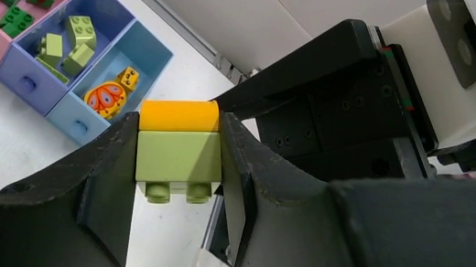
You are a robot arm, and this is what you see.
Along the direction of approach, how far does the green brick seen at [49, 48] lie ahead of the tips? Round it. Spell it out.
Nine inches
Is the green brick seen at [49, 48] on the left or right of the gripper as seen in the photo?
Left
